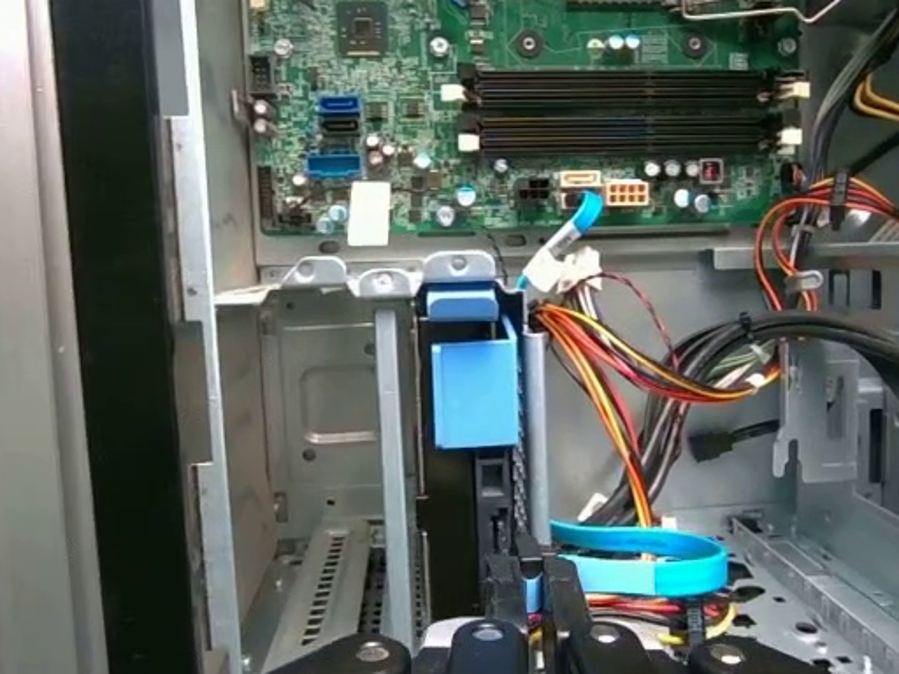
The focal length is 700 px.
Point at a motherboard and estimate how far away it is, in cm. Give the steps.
Location: (483, 51)
Edges: (248, 62), (796, 62)
Apparent size = 796 − 248 = 548 px
Actual size ≈ 23.9 cm
Distance from the camera = focal length × actual size / apparent size = 700 × 23.9 / 548 = 30.5 cm
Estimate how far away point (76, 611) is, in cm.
32.0
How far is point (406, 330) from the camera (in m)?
0.175
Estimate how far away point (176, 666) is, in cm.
15.1
